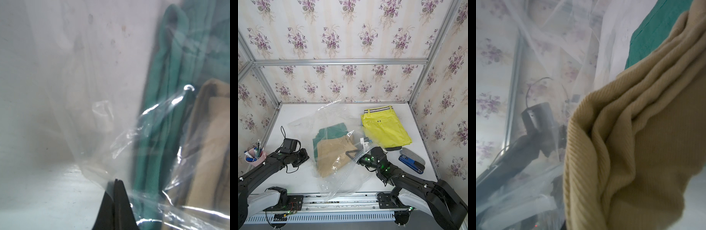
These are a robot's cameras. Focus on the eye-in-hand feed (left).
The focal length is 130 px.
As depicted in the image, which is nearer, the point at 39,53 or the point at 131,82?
the point at 39,53

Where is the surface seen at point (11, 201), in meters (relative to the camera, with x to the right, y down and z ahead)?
(-0.072, 0.056, 0.090)

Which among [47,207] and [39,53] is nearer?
[39,53]

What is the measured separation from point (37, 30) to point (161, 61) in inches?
3.66

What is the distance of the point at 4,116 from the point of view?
0.079 m

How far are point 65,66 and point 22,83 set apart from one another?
2.8cm

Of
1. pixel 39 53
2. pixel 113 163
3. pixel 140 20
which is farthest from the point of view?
pixel 113 163

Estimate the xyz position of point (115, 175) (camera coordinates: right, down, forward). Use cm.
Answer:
(0.1, 5.4, 12.5)

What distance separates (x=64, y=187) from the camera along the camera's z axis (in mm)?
105

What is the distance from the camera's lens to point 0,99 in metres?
0.076

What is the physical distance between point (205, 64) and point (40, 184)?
0.534 ft

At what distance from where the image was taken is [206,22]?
10.9 cm

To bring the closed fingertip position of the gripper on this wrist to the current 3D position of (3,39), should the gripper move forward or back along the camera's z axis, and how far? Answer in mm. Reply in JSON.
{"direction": "back", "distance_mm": 24}

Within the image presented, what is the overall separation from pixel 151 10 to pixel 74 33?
0.213 ft

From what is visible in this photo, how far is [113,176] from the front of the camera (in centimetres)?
12.4

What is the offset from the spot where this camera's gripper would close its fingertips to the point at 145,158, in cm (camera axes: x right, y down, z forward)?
(2.9, -0.9, 3.1)

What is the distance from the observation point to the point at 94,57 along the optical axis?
9.3 cm

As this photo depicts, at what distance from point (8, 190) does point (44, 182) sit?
0.021 m

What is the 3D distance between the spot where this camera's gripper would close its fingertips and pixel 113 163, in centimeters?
2.7

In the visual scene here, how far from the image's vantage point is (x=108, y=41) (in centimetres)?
9.5

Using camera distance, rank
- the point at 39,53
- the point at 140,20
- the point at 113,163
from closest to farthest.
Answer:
the point at 39,53 < the point at 140,20 < the point at 113,163

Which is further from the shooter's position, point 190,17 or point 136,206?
point 136,206

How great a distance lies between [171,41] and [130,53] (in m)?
0.039

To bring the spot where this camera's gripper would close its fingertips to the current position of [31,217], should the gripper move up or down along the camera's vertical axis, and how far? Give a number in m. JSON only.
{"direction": "down", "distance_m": 0.023}

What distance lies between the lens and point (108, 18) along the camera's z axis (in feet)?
0.300

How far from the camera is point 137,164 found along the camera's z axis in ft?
0.419

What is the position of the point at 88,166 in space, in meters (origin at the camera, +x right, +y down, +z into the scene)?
(-0.023, 0.041, 0.111)
